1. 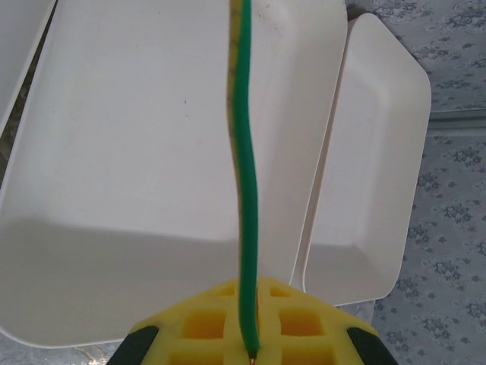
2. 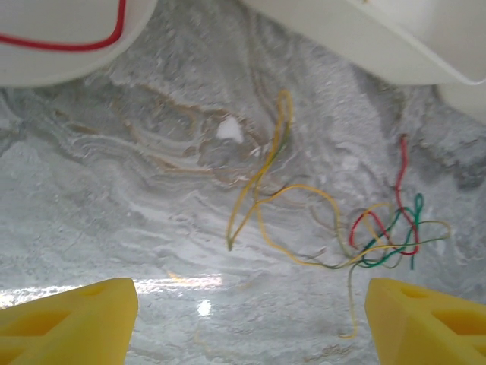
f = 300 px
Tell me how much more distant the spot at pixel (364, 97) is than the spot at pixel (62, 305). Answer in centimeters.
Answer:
20.7
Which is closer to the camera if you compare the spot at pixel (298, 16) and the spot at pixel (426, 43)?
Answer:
spot at pixel (298, 16)
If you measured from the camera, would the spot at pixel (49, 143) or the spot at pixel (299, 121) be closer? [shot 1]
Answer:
spot at pixel (49, 143)
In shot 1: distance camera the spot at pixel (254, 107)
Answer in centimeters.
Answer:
35.3
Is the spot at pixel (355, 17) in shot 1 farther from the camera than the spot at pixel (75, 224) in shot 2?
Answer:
yes
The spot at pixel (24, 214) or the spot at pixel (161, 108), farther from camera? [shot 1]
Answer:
spot at pixel (161, 108)
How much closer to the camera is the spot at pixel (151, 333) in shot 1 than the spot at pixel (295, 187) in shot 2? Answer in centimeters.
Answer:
19.4
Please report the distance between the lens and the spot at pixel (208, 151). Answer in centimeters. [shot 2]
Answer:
20.9
